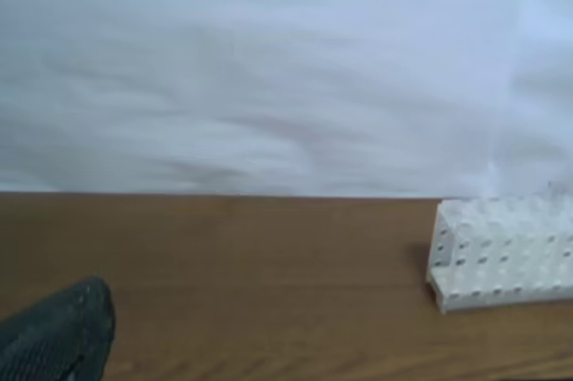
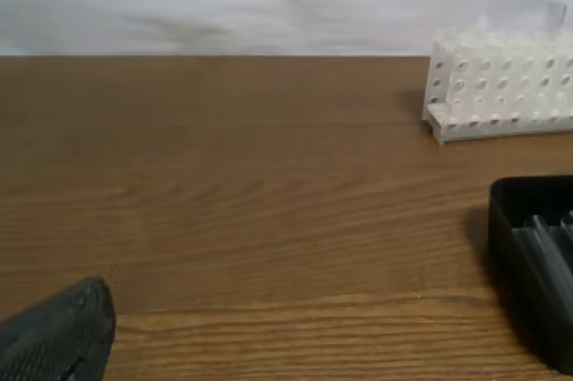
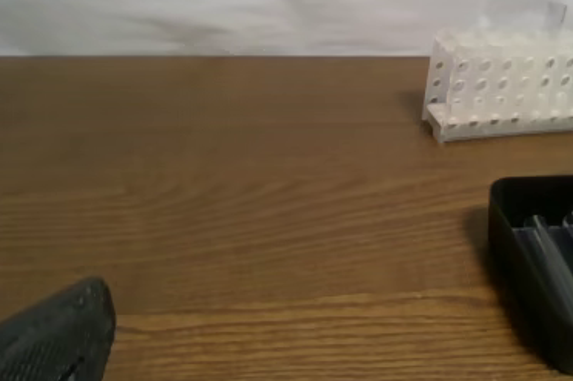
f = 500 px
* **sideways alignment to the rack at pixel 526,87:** right: 152 millimeters
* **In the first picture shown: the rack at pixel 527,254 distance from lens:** 473 millimeters
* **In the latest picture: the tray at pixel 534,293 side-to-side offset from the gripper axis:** right: 101 millimeters
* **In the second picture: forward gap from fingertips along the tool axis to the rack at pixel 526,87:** 372 millimeters
